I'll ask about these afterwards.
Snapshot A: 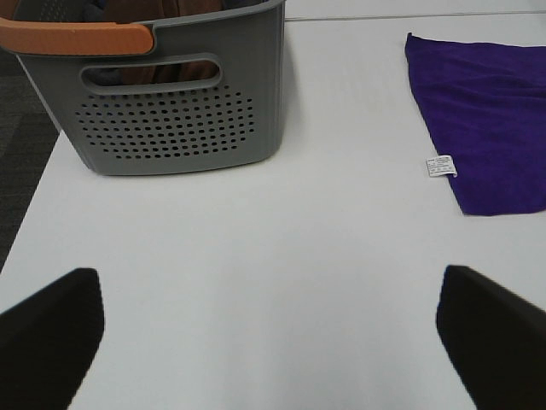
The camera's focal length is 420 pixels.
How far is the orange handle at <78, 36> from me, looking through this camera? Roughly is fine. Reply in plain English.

The camera is 0.33 m from the orange handle at <78, 36>.

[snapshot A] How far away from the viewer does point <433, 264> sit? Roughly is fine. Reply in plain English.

It's 0.40 m away.

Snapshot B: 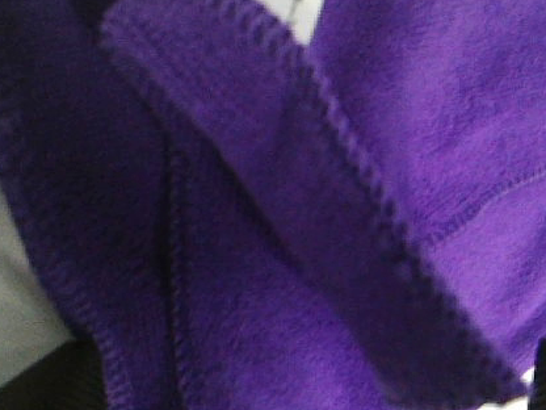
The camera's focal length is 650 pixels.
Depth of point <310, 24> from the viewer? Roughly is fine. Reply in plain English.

0.12 m, roughly.

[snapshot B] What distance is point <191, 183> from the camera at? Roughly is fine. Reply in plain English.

0.12 m, roughly.

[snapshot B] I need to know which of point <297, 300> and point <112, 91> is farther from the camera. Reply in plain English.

Point <297, 300>, by depth.

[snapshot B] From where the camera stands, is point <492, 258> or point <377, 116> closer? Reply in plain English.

Going with point <377, 116>.

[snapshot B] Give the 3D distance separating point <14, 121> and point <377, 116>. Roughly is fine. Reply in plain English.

It comes to 0.07 m.

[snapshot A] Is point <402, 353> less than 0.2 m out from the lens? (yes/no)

No.

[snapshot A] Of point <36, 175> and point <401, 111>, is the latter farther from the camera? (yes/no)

No.

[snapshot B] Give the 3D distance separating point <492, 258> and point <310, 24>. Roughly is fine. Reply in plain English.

Estimated: 0.09 m.

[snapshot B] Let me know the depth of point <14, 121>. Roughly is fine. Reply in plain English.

Close to 0.10 m.

